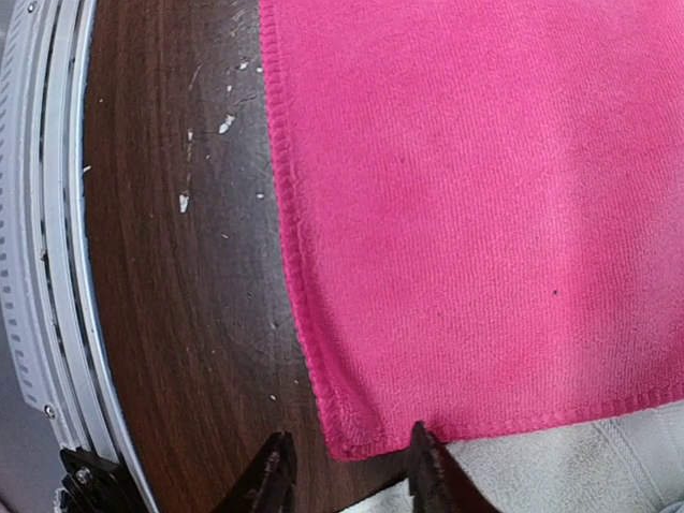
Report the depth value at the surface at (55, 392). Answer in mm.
167 millimetres

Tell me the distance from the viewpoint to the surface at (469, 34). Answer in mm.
89 millimetres

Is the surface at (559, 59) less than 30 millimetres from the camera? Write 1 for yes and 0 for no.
0

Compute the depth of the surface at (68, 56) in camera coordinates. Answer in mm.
144 millimetres

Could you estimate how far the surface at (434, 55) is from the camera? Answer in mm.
94 millimetres

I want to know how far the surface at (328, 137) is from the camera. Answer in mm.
106 millimetres

